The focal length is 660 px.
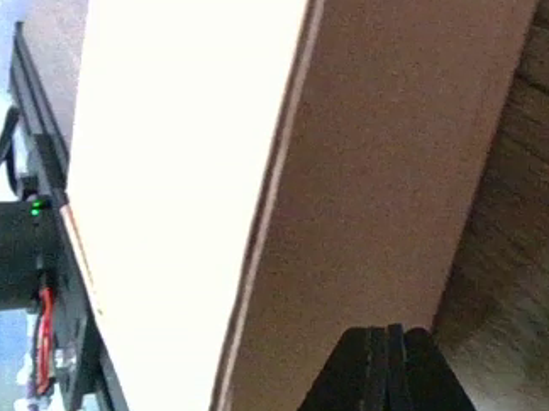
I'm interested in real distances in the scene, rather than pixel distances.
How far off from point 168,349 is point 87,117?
0.229 ft

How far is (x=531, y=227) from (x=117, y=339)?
9.4 cm

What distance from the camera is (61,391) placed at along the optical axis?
1.238 ft

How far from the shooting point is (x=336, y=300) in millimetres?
113

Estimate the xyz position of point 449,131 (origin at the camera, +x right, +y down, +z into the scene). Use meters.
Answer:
(0.029, -0.012, 0.107)

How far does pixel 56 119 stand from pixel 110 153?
0.326m

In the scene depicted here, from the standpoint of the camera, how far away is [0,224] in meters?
0.392

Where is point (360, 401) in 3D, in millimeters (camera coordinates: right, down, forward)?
(9, 21, 73)

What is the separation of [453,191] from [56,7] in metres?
0.421

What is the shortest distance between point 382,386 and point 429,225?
0.142 ft

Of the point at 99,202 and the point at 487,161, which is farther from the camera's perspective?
the point at 99,202

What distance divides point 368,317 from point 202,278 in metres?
0.030

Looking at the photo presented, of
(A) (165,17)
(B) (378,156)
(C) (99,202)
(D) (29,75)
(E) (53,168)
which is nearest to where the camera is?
(B) (378,156)

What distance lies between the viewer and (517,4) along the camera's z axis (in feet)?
0.331

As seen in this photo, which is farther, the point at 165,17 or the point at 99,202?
the point at 99,202

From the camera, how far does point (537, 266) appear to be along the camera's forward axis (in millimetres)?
107

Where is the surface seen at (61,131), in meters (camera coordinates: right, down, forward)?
(-0.134, -0.049, 0.444)

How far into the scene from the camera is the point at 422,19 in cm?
9.4

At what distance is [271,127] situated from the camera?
9.5cm

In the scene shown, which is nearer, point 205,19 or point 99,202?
point 205,19

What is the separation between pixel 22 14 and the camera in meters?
0.644

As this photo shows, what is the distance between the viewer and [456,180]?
0.114 metres

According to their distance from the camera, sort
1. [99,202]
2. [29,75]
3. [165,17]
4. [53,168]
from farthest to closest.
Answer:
[29,75] > [53,168] > [99,202] > [165,17]
